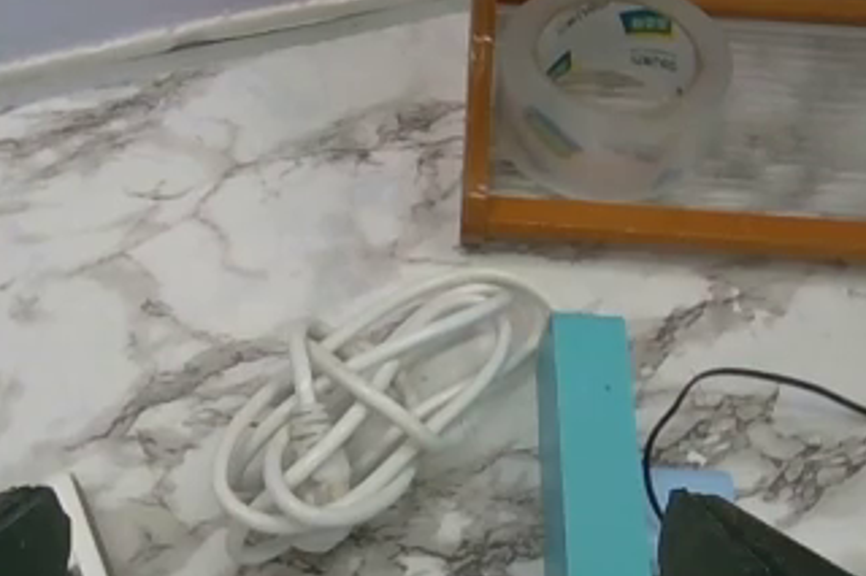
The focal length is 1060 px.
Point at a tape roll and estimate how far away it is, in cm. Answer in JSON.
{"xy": [610, 77], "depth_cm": 55.1}
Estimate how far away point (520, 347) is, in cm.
46.6
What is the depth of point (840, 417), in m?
0.477
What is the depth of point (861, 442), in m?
0.470
